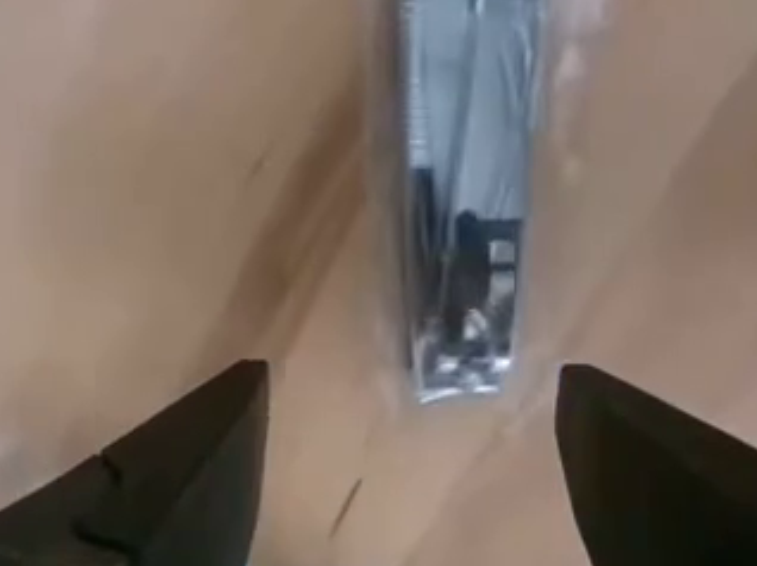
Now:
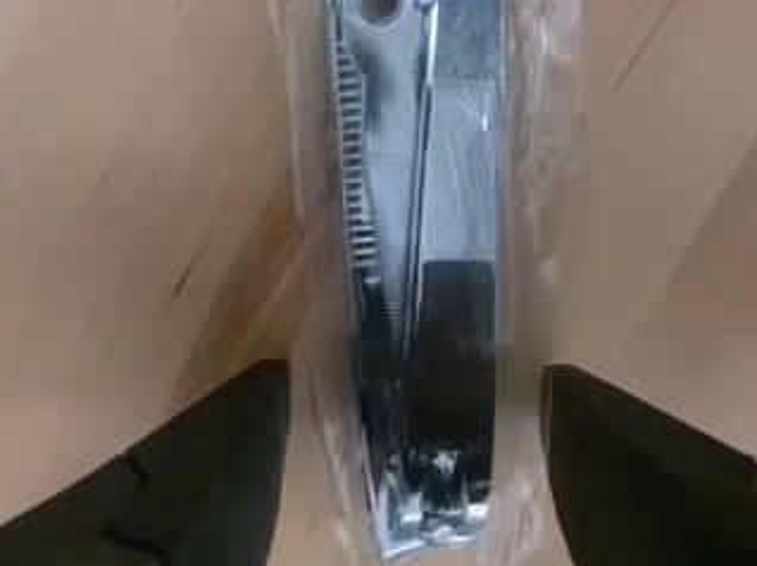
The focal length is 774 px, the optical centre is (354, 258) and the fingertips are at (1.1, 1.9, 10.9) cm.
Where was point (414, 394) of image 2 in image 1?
[451, 273]
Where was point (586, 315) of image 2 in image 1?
[599, 211]
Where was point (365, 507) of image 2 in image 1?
[406, 359]
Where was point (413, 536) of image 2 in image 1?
[446, 384]
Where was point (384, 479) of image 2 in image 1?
[424, 335]
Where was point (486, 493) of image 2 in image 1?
[509, 349]
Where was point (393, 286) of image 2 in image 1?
[439, 181]
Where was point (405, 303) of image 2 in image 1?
[448, 198]
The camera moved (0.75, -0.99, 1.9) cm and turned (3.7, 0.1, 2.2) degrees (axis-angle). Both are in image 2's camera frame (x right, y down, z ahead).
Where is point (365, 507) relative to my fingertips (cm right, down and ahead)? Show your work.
Same point in image 1: (406, 359)
Lens distortion: small
Corrected for the turn = (406, 359) rotated by (-3.7, -0.1, -2.2) degrees = (410, 408)
Parallax in y = 408 − 507 = -99 px
Pixels from centre = 408 − 258 = 150 px
Depth = (focal length × move down − pixels from centre × move ahead) ÷ parallax = (774 × (-0.99) − 150 × 1.9) ÷ (-99) = (-766.26 − 285) ÷ (-99) = -1051.26 ÷ (-99) = 10.6 cm
Right of the camera = (x − centre x) × depth ÷ focal length = (365 − 354) × 10.6 ÷ 774 = 0.2 cm
Down from the camera = (y − centre y) × depth ÷ focal length = (507 − 258) × 10.6 ÷ 774 = 3.4 cm
From the fingertips = (right, down, depth) − fingertips = (0.2, 3.4, 10.6) − (1.1, 1.9, 10.9) = (-0.9, 1.5, -0.3) cm
If I closed now, would that point be between the fingertips? maybe
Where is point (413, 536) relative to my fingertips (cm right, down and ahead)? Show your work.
Same point in image 1: (446, 384)
Lens distortion: small
Corrected for the turn = (446, 384) rotated by (-3.7, -0.1, -2.2) degrees = (452, 432)
Parallax in y = 432 − 536 = -104 px
Pixels from centre = 432 − 258 = 174 px
Depth = (focal length × move down − pixels from centre × move ahead) ÷ parallax = (774 × (-0.99) − 174 × 1.9) ÷ (-104) = (-766.26 − 330.6) ÷ (-104) = -1096.86 ÷ (-104) = 10.5 cm
Right of the camera = (x − centre x) × depth ÷ focal length = (413 − 354) × 10.5 ÷ 774 = 0.8 cm
Down from the camera = (y − centre y) × depth ÷ focal length = (536 − 258) × 10.5 ÷ 774 = 3.8 cm
From the fingertips = (right, down, depth) − fingertips = (0.8, 3.8, 10.5) − (1.1, 1.9, 10.9) = (-0.3, 1.9, -0.4) cm
If I closed now, would that point be between the fingertips? maybe
